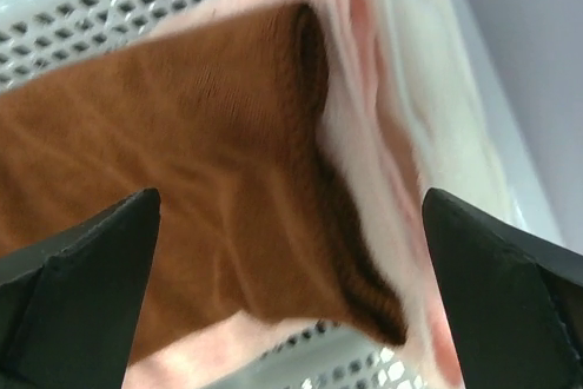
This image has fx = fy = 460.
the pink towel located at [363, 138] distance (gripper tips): 3.2 cm
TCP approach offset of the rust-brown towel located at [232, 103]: 3.4 cm
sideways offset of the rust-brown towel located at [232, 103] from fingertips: left 2.0 cm
